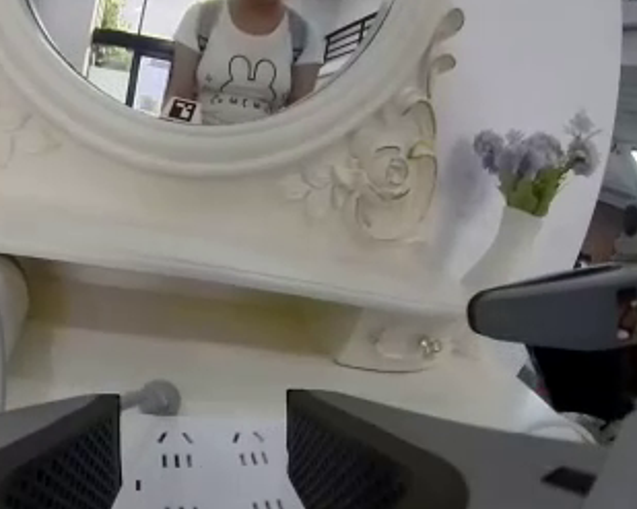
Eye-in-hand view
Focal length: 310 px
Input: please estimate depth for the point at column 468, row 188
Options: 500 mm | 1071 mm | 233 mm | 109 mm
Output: 500 mm
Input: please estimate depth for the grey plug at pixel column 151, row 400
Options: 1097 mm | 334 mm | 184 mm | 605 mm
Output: 184 mm
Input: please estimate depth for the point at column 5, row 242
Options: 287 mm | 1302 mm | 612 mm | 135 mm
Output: 135 mm
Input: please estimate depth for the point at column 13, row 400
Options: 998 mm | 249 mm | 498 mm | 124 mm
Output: 124 mm
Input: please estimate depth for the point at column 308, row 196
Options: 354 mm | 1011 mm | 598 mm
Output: 354 mm
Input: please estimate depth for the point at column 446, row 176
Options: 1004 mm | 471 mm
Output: 471 mm
